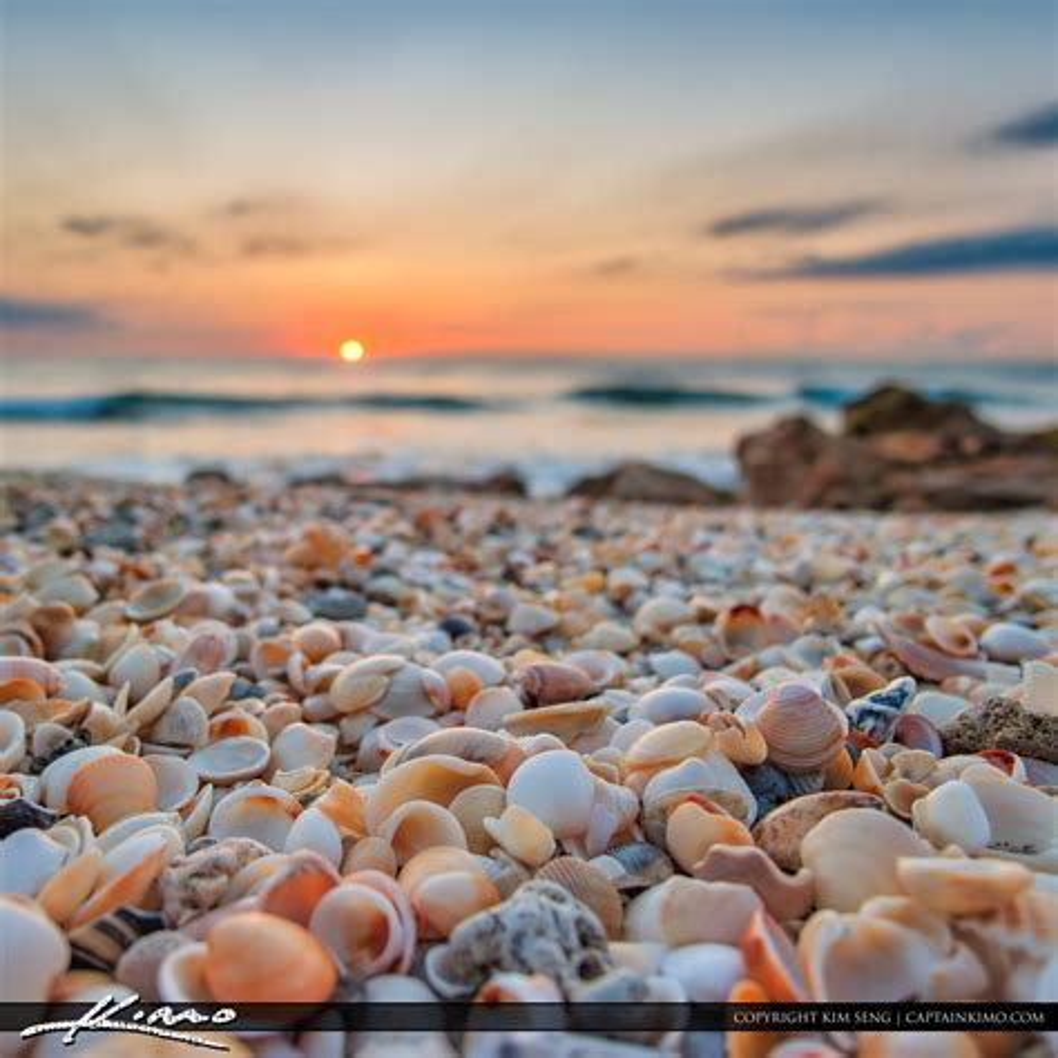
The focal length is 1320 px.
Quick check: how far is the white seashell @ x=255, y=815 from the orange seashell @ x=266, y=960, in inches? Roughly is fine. Straight line: 3 in.
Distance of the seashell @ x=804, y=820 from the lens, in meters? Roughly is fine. Its depth is about 0.32 m.
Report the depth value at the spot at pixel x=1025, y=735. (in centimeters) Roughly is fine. Maybe 37 cm.
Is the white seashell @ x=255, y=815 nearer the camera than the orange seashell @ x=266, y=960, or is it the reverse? The orange seashell is closer to the camera.
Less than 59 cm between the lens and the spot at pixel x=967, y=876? Yes.
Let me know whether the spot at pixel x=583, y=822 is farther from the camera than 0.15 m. Yes.
